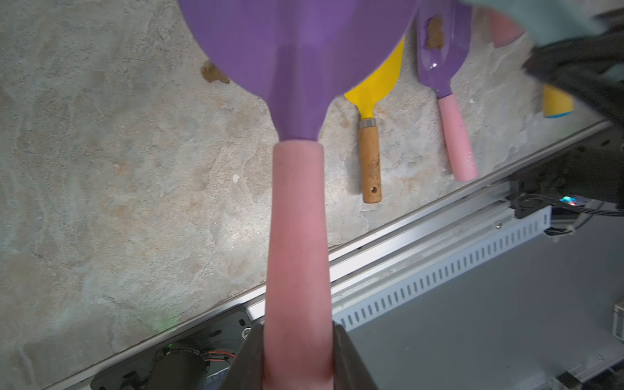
1. Is the gap between the camera and the surface at (29, 202) smaller than 10 cm?
No.
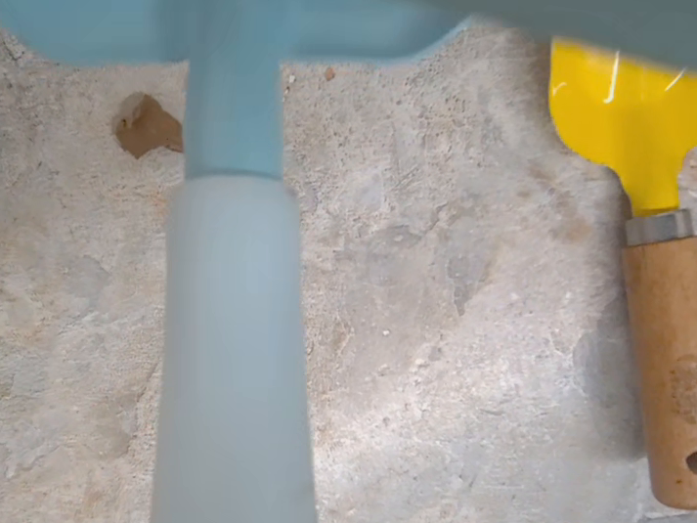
2. Is the gap between the camera and the surface at (496, 151) smaller than 40 cm?
Yes.
